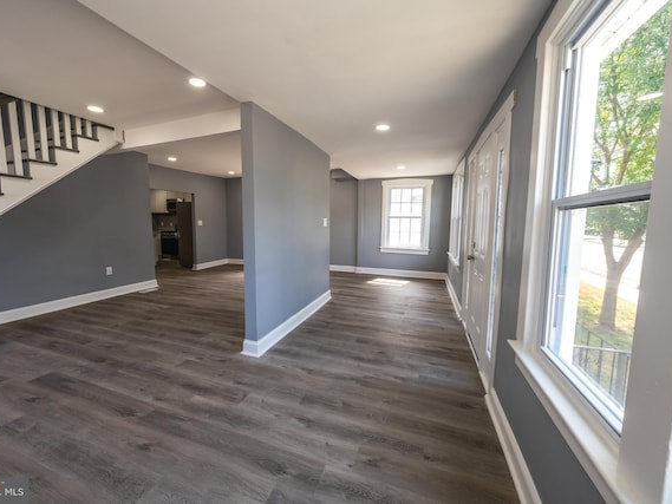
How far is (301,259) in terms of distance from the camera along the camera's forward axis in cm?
357

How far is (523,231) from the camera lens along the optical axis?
1564 millimetres

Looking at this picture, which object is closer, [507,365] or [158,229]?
[507,365]

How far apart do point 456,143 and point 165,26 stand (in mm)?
3342

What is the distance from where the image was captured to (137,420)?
1767mm

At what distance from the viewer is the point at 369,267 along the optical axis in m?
6.95

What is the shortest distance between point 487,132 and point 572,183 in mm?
1562

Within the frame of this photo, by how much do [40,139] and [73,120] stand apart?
1.69 ft

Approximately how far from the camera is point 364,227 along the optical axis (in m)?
6.89

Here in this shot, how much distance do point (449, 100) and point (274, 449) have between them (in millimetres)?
2890

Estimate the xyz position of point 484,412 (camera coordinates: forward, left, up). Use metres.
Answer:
(1.97, -1.01, -1.10)

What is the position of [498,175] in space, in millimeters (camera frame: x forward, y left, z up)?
(2275, -1270, 601)

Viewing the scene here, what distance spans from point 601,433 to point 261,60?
2.44 metres

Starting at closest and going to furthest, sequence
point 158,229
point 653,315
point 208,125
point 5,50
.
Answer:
point 653,315, point 5,50, point 208,125, point 158,229

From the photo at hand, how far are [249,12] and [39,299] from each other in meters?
4.46

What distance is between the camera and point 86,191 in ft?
13.1

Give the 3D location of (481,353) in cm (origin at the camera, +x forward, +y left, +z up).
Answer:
(252, -126, -88)

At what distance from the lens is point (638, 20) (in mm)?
962

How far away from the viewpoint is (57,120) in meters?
3.11

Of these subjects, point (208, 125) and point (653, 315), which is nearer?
point (653, 315)

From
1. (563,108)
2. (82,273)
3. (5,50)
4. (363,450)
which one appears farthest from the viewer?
(82,273)

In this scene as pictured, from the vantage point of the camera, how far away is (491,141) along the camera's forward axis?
243 centimetres

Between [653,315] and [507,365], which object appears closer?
[653,315]
